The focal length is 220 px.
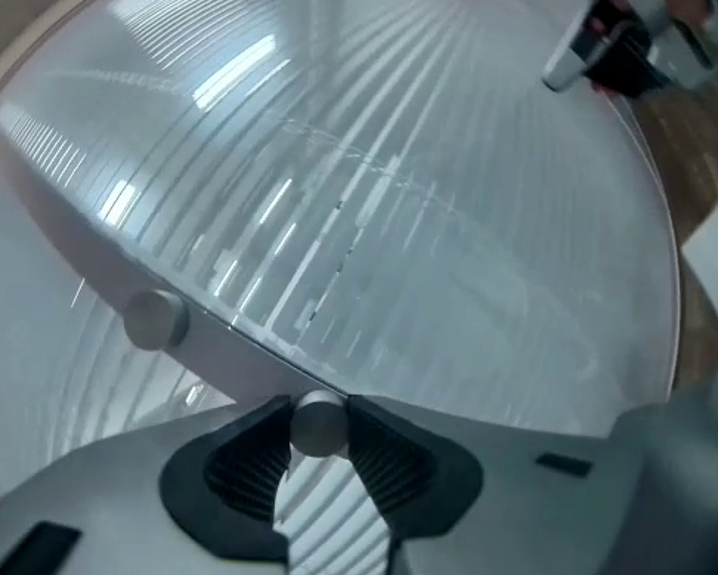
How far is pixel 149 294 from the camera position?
0.075 m

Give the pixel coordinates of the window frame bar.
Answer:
[204, 342]

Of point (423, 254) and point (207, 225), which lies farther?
point (423, 254)

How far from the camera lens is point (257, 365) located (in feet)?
0.324

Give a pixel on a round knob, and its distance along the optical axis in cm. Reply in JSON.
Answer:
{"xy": [318, 427], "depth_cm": 10.1}

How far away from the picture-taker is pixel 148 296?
0.074 m

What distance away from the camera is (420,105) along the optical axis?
184mm

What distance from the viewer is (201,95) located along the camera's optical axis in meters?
0.129

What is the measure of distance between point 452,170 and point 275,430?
0.747 feet

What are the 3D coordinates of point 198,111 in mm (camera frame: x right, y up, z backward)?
(-129, 153, -127)

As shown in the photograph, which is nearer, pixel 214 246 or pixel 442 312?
pixel 214 246

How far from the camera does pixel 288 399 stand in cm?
10.0

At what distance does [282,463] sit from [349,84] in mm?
293

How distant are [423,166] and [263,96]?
150 mm

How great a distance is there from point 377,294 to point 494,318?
0.104 metres

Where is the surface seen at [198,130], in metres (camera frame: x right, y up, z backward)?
(-0.123, 0.129, -0.127)

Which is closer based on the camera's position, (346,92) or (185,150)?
(185,150)

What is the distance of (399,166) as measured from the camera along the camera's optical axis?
6.63 inches

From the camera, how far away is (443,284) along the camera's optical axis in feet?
0.546
